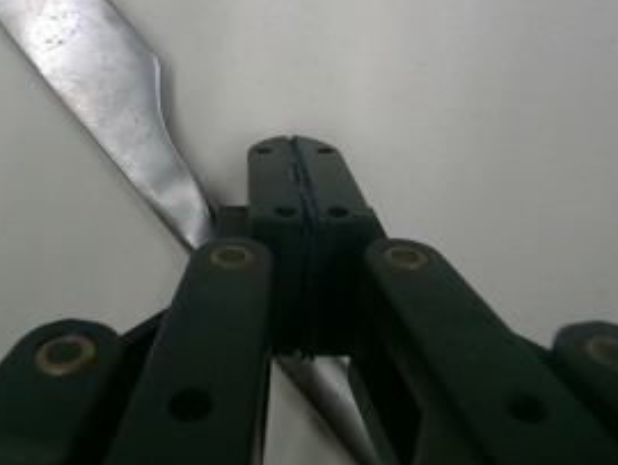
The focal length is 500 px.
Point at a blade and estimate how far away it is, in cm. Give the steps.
Pixel: (90, 56)
Endpoints: (55, 91), (131, 29)
Span in the image = sqrt((131 - 55)^2 + (91 - 29)^2) = 98 px
True span: about 2.1 cm
Distance from the camera = focal length * true span / span in the image = 500 * 2.1 / 98 = 10.7 cm
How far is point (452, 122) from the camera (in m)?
0.110
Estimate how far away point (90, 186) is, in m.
0.106
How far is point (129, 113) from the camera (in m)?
0.106
